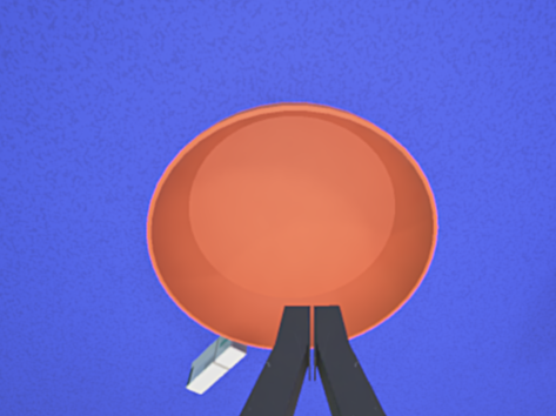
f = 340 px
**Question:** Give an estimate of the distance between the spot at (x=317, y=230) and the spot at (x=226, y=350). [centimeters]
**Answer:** 10.9

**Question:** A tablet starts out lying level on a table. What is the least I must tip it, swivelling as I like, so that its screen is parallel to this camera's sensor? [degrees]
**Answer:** 27

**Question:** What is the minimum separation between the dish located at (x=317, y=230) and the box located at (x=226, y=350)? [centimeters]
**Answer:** 2.8

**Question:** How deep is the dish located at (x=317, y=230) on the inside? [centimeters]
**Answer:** 3.5

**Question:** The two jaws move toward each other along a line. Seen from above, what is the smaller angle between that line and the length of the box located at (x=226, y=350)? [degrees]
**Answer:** 48

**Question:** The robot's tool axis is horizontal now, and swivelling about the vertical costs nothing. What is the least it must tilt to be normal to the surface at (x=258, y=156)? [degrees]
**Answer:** 90

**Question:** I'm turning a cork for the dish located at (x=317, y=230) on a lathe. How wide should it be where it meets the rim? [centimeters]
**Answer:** 14.4

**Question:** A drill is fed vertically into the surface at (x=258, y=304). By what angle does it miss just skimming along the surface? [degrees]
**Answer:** 27

